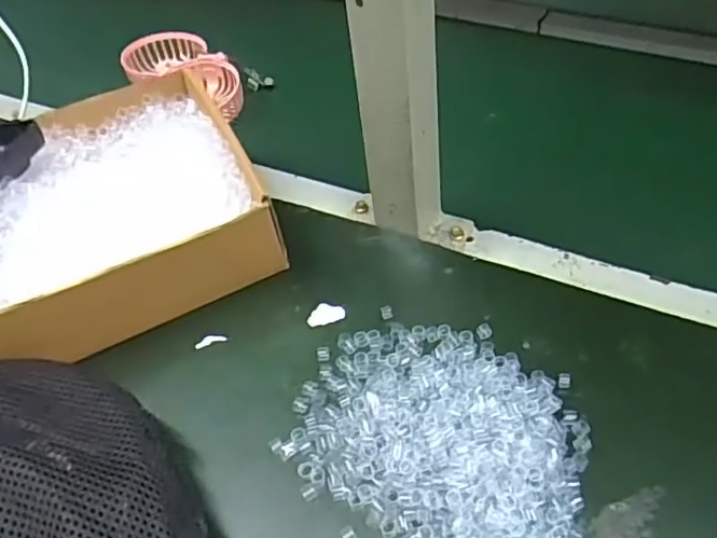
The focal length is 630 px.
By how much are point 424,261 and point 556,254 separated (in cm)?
10.1

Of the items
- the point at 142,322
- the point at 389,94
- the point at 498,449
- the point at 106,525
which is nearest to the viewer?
the point at 106,525

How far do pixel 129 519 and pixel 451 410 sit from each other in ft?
0.568

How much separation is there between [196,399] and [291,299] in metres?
0.093

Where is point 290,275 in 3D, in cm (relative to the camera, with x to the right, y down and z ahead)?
(-5.0, 0.4, 48.0)

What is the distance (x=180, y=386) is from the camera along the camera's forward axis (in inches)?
16.72

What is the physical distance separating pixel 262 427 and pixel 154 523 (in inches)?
3.58

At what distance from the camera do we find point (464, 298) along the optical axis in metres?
0.439

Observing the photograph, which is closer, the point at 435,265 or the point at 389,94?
the point at 389,94

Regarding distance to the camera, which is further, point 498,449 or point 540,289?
point 540,289

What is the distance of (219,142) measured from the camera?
495mm

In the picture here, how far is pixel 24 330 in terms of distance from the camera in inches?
16.04

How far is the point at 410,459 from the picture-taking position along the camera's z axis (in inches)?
14.11

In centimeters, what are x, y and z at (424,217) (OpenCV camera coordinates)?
(5.1, -4.0, 48.6)

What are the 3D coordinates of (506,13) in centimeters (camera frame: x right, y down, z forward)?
(18.4, -31.9, 76.1)

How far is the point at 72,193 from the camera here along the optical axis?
17.62 inches

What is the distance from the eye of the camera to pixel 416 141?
1.393 ft

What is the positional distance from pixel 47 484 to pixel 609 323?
0.334 m

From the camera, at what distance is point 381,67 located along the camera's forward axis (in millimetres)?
390

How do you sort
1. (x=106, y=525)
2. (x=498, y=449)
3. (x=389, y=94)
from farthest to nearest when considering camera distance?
(x=389, y=94)
(x=498, y=449)
(x=106, y=525)

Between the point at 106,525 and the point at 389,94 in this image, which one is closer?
the point at 106,525

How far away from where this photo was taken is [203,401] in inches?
16.39

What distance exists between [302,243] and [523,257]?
171 mm
